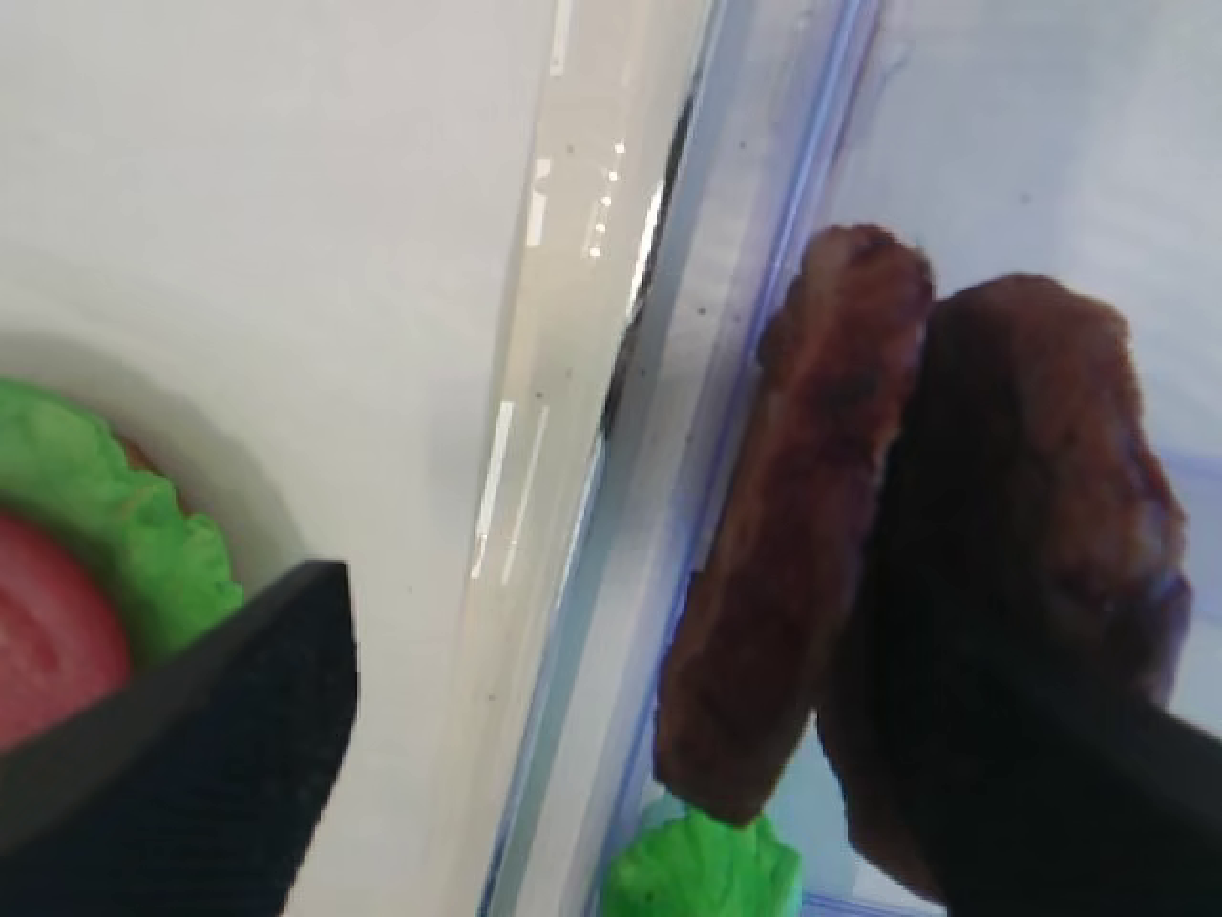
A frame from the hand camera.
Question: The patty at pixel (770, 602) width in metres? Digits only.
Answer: 0.017

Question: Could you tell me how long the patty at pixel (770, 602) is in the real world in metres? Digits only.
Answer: 0.076

